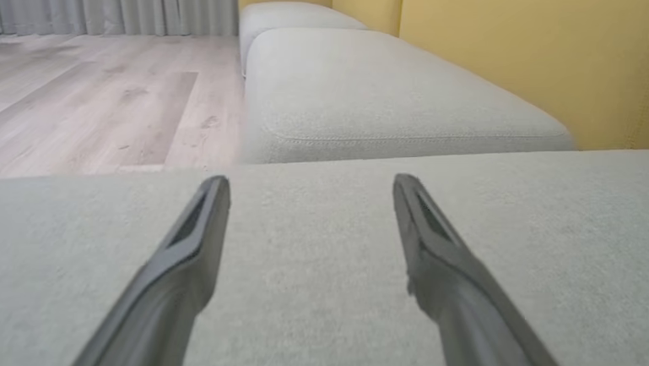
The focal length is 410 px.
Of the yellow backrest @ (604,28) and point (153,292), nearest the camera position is point (153,292).
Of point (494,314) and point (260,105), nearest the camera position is point (494,314).
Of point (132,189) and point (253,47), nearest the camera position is point (132,189).
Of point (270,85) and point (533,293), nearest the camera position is point (533,293).
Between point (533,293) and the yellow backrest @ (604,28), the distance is 66 centimeters.
